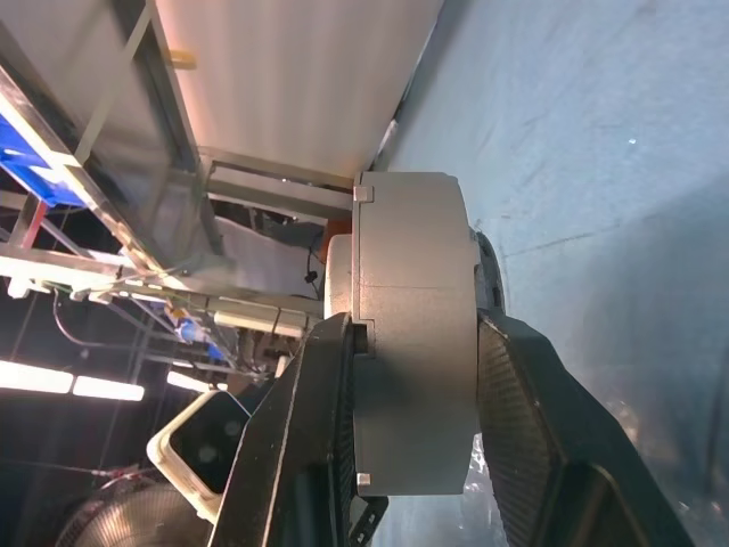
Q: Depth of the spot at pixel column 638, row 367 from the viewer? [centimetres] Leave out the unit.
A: 15.9
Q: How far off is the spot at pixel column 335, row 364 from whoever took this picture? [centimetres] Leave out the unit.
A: 7.5
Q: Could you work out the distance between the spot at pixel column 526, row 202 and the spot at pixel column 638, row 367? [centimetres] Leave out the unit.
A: 13.6
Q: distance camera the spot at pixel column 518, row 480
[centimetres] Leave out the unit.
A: 7.1
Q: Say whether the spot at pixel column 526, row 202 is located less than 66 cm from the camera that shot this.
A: yes
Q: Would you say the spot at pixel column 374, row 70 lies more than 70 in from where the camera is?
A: no
